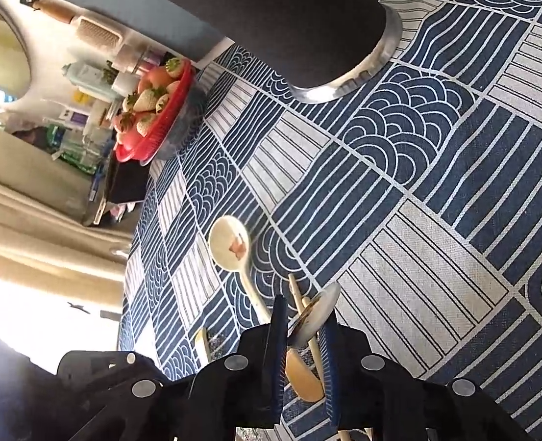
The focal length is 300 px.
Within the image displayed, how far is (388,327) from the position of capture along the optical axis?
13.3 cm

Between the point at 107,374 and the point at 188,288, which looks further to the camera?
the point at 188,288

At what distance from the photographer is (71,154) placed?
34.08 inches

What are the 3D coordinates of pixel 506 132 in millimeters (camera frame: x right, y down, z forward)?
(115, -46, 111)

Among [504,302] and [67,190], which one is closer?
[504,302]

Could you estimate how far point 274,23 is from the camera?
16.4 cm

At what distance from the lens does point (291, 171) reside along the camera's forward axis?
0.226 m

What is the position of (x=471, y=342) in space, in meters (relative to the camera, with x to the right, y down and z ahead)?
(0.085, 0.052, 0.100)

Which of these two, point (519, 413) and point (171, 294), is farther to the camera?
point (171, 294)

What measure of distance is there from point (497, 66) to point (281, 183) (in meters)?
0.174

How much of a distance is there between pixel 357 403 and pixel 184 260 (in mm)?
277

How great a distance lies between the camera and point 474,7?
13.5cm

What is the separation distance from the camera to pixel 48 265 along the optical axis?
84.4 cm

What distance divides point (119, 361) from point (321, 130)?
21.2 centimetres

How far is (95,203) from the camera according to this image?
2.505ft

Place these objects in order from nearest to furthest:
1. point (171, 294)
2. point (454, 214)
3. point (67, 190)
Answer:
1. point (454, 214)
2. point (171, 294)
3. point (67, 190)

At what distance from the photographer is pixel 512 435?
38 mm

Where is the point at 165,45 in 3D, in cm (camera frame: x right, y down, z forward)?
(-23.5, -37.8, 54.6)

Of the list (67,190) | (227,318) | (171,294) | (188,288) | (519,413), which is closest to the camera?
(519,413)

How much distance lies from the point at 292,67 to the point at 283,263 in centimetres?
14.3

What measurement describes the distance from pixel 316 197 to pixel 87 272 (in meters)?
1.020

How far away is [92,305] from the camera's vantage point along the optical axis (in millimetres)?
963

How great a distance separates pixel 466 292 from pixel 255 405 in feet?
0.330
